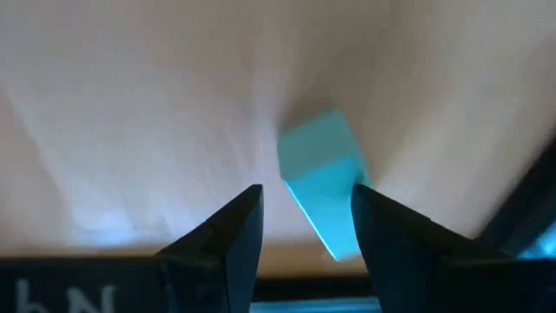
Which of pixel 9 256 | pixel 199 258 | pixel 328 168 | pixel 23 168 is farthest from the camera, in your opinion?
pixel 9 256

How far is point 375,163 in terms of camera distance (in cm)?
14.5

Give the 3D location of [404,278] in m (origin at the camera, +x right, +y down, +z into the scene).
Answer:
(0.032, 0.031, 0.070)

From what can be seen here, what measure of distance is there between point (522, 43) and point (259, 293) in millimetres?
203

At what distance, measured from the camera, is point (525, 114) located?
0.440ft

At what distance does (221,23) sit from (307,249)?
5.76 inches

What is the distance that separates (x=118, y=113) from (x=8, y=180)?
70 mm

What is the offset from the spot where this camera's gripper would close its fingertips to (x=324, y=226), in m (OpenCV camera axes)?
(0.009, 0.012, 0.011)

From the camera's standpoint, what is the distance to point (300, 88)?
0.382ft

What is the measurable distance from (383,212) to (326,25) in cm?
6.9

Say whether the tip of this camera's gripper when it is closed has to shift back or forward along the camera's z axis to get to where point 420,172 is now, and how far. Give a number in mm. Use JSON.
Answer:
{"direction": "forward", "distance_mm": 43}

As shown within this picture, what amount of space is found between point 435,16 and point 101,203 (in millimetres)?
175

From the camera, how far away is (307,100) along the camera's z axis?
12.0 cm

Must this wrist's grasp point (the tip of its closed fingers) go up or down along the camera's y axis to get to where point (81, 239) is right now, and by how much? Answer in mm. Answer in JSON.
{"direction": "down", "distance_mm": 31}

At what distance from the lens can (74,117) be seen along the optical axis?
0.380 ft

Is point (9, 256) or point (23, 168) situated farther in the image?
point (9, 256)

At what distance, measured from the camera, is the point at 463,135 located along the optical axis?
13.9 centimetres

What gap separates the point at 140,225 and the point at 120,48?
0.329 feet

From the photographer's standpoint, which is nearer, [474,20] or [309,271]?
[474,20]

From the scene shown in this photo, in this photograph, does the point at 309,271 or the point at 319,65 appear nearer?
the point at 319,65

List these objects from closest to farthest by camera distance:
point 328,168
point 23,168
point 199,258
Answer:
point 199,258
point 328,168
point 23,168

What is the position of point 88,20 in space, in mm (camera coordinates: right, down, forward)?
(-65, -46, 95)

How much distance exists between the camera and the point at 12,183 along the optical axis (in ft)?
0.437

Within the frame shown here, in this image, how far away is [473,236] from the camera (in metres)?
0.195

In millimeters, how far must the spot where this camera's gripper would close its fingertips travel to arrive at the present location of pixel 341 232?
28

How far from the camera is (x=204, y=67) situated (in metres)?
0.108

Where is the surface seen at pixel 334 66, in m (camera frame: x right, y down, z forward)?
(0.022, -0.035, 0.112)
